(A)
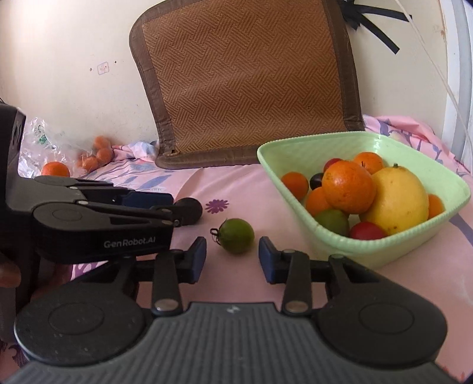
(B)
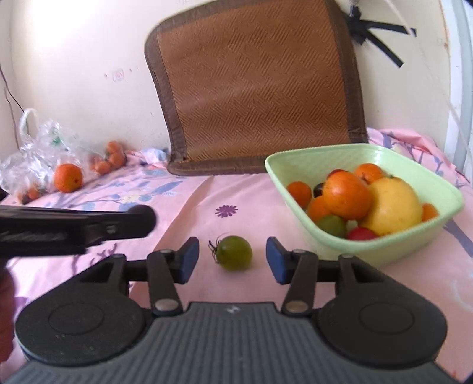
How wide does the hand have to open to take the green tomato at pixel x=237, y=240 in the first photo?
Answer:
It measures about 2.9 centimetres.
